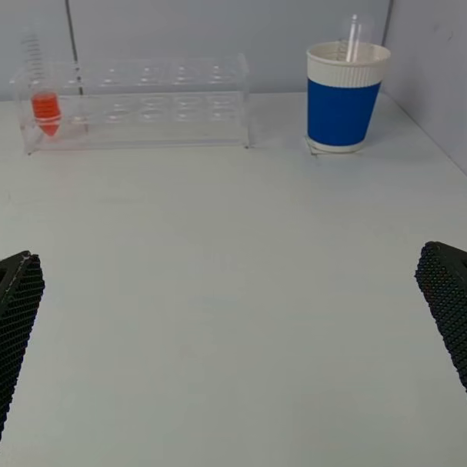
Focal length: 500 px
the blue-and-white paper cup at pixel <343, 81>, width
approximately 6 centimetres

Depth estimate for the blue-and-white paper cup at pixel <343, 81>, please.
approximately 45 centimetres

